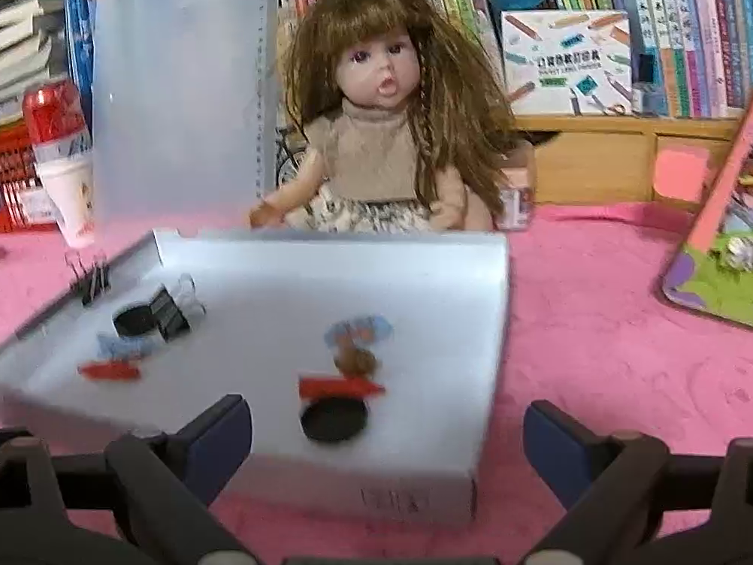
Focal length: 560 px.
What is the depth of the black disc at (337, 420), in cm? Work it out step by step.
Actual span ≈ 3.4 cm
Opposite edges: (300, 420), (367, 420)
Span in the image = 367 − 300 = 67 px
Distance = focal length × actual span / span in the image = 560 × 3.4 / 67 = 28.4 cm
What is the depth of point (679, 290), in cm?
33.5
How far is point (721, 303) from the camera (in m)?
0.32
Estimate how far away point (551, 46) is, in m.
0.46
